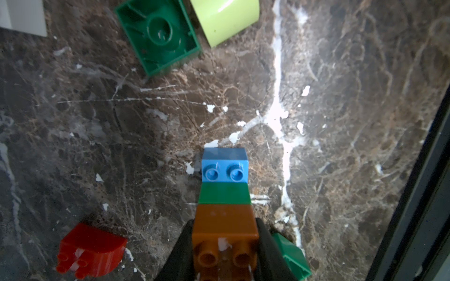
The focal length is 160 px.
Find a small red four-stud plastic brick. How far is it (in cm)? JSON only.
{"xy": [91, 249], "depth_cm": 13.7}
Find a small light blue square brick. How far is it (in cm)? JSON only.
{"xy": [224, 162], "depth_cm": 10.4}
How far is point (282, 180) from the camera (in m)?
0.130
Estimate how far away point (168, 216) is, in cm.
14.6
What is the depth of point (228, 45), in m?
0.100
